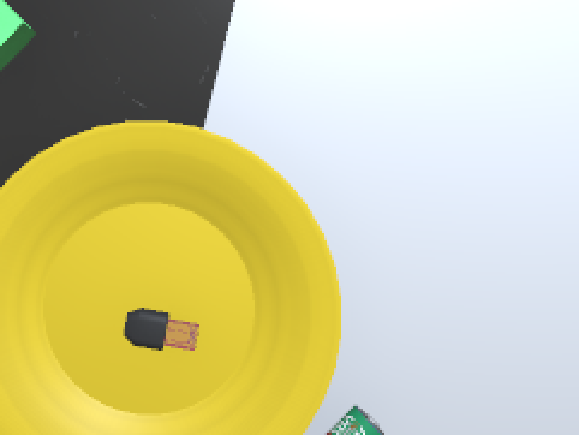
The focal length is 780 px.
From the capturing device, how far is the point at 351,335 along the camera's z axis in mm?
401

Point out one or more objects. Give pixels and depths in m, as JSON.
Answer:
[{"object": "plug", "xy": [159, 330], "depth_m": 0.371}, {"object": "plate", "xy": [169, 255], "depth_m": 0.381}]

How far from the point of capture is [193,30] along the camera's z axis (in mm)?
378

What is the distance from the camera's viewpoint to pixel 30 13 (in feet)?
1.207

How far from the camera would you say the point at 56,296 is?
1.232 feet

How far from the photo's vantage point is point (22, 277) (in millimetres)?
368

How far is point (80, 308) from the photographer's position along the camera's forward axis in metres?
0.377

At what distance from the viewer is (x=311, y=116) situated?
1.283ft

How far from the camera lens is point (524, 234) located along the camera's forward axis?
0.408 meters
